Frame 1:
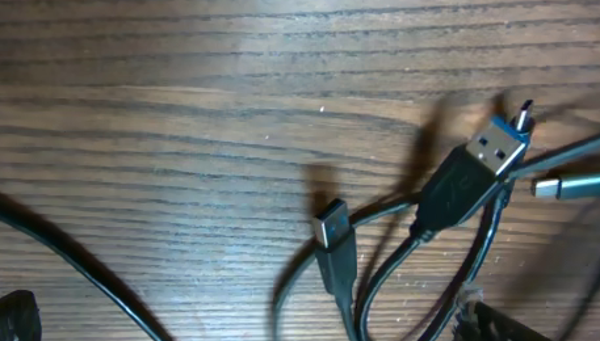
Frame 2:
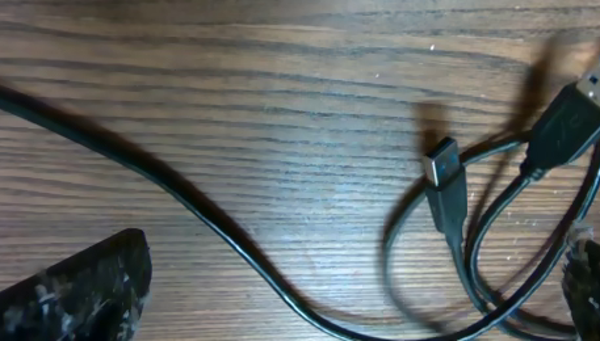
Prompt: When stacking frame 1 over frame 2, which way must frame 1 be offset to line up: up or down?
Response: Up.

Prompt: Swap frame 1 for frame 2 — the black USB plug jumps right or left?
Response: Right.

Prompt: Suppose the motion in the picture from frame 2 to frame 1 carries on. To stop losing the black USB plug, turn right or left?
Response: Left.

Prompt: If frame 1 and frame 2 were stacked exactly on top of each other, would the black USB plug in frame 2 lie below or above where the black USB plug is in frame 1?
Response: Above.

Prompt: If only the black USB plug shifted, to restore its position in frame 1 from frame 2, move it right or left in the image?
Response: Left.

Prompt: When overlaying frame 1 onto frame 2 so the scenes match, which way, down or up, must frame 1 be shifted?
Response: Up.

